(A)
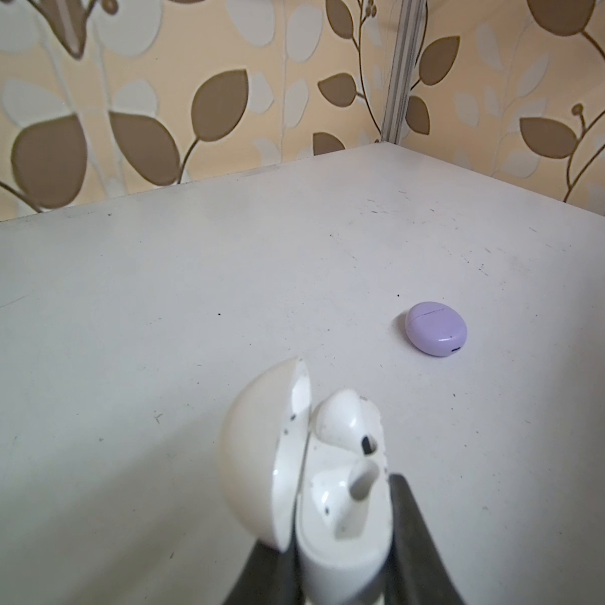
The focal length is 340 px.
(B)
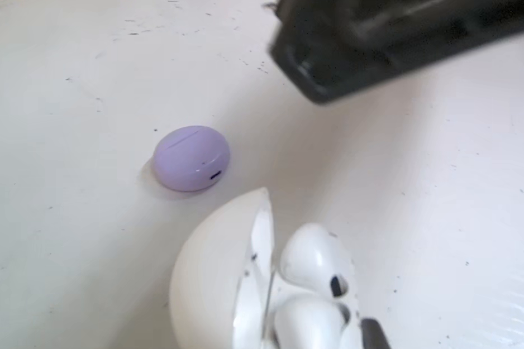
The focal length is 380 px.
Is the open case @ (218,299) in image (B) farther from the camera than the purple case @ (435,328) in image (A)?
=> no
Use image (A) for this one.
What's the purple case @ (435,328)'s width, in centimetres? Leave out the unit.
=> 4.9
